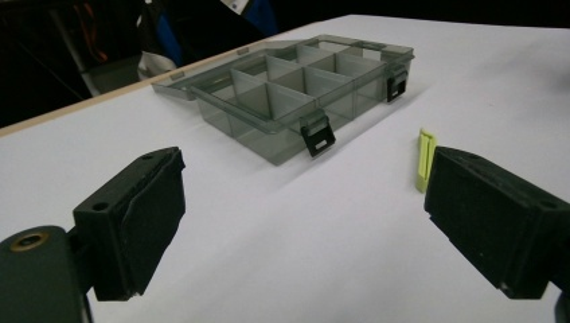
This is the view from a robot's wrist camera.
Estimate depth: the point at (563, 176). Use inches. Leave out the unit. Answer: 7.6
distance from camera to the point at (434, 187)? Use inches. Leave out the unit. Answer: 3.6
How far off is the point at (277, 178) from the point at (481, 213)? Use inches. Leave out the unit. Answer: 6.2
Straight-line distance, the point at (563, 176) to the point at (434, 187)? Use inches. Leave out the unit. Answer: 6.8
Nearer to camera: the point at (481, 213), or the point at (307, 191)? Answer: point at (481, 213)
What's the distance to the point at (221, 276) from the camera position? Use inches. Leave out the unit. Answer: 6.3
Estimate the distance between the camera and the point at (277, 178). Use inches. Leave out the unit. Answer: 8.7
